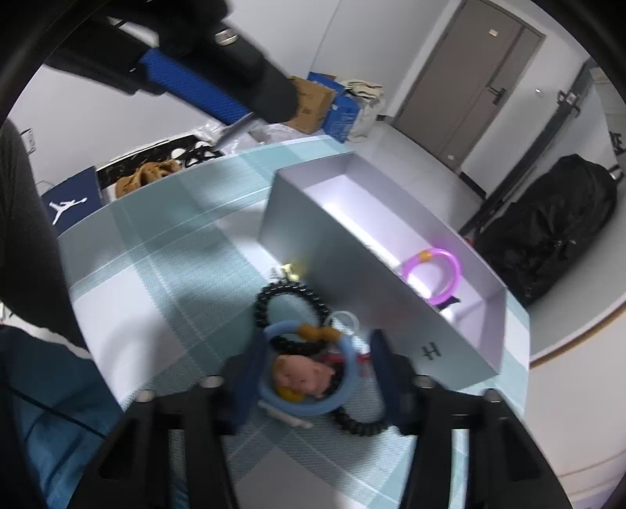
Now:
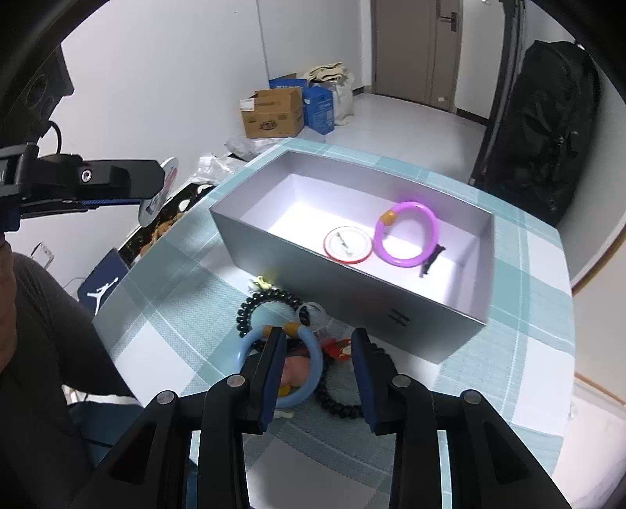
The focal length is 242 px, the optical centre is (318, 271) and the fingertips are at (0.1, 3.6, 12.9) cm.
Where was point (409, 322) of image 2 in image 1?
[437, 357]
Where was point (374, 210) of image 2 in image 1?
[406, 244]
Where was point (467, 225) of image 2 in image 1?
[480, 288]
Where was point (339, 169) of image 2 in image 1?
[391, 191]
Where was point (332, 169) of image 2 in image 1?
[384, 188]
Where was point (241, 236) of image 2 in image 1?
[293, 210]
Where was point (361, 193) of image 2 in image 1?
[401, 222]
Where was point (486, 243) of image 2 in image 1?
[495, 308]
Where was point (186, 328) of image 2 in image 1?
[183, 292]
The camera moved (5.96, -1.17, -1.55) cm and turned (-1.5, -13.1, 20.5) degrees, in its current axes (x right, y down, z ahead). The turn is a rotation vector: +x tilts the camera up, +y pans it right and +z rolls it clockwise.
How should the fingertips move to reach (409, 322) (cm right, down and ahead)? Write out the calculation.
Match in image 1: (437, 357)
Lens distortion: too large to triangulate
Estimated depth ≈ 12.1 cm
Right of the camera ≈ 4.8 cm
Down from the camera ≈ 2.7 cm
From the fingertips = (right, down, depth) - fingertips = (4.8, 2.7, 12.1) - (0.1, 3.6, 12.9) = (4.7, -0.9, -0.8) cm
If I closed now, would that point be between the fingertips? maybe
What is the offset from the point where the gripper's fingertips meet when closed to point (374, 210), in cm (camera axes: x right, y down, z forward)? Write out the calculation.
Match in image 1: (406, 244)
Lens distortion: small
With the camera's turn undone = (406, 244) rotated by (1.5, 13.1, -20.5) degrees = (456, 191)
Disparity in x = 456 - 374 = 82 px
Pixels from centre = 456 - 318 = 138 px
Depth = (focal length * move right - pixels from centre * move ahead) / disparity = (242 * 5.96 - 138 * (-1.55)) / 82 = (1442.32 - (-213.9)) / 82 = 1656.22 / 82 = 20.2 cm
Right of the camera ≈ 4.8 cm
Down from the camera ≈ -5.3 cm
From the fingertips = (right, down, depth) - fingertips = (4.8, -5.3, 20.2) - (0.1, 3.6, 12.9) = (4.7, -8.9, 7.3) cm
If I closed now, would that point be between the fingertips? no
